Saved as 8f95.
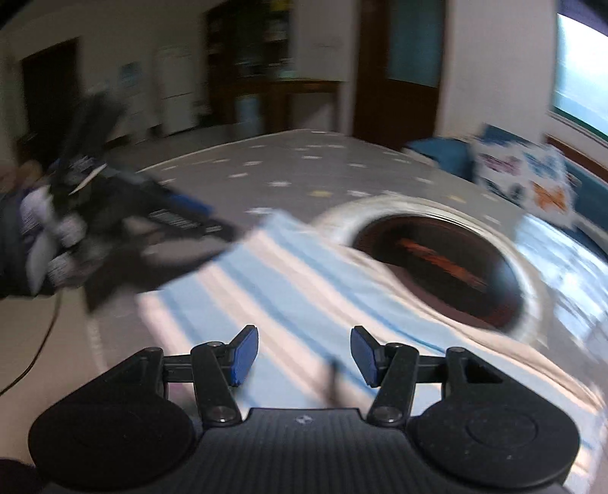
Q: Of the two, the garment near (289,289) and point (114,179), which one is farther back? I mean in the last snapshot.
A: Looking at the garment near (289,289) and point (114,179), the one further back is the garment near (289,289).
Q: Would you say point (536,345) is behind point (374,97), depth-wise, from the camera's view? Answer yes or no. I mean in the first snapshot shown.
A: no
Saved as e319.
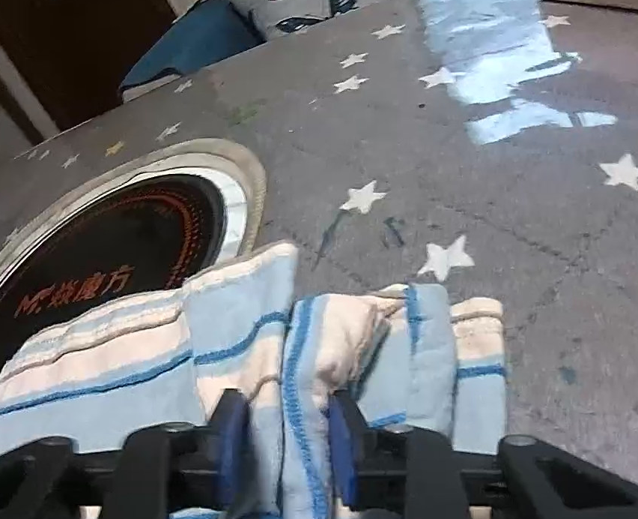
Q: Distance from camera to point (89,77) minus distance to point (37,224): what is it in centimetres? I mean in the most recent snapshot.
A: The distance from the camera to point (89,77) exceeds that to point (37,224) by 194.1 centimetres.
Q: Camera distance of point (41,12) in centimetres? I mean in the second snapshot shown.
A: The scene depth at point (41,12) is 223.5 centimetres.
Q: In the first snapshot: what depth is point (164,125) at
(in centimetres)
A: The distance from the camera to point (164,125) is 348.2 centimetres.
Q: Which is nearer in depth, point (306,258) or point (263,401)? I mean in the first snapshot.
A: In the comparison between point (306,258) and point (263,401), the closer to the camera is point (263,401).
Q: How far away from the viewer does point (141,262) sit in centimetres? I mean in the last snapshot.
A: The distance from the camera to point (141,262) comes out to 33.3 centimetres.
